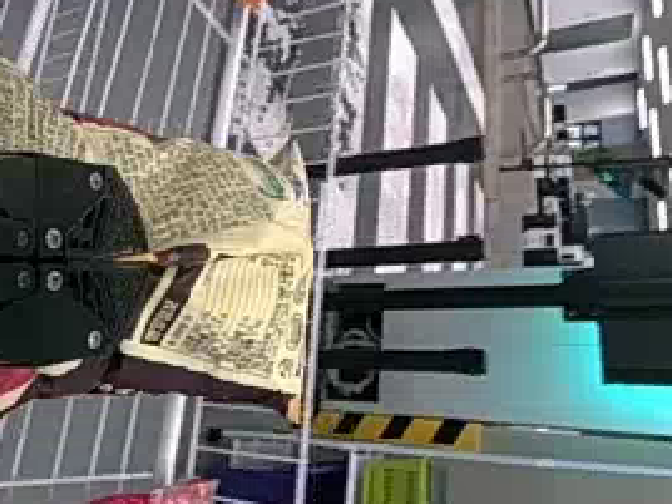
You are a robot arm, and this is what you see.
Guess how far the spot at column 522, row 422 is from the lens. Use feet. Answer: Maybe 6.0 ft.
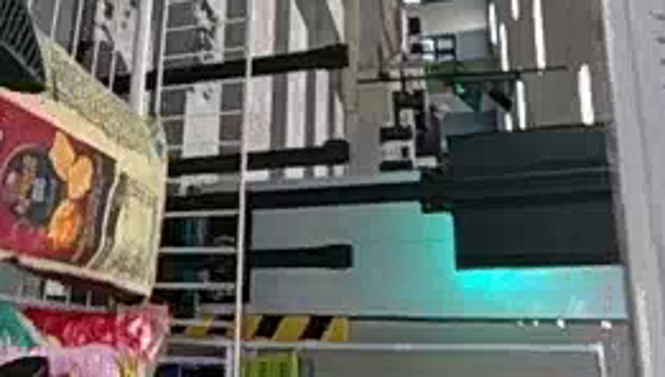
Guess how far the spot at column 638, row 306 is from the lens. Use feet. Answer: Maybe 1.1 ft.
